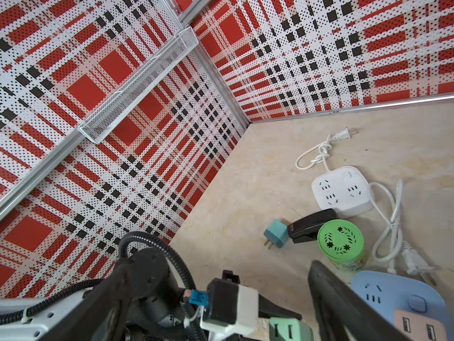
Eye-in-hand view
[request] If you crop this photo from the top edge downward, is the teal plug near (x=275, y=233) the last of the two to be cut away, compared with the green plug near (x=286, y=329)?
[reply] no
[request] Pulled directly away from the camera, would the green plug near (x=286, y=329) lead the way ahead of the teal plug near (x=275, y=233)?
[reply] no
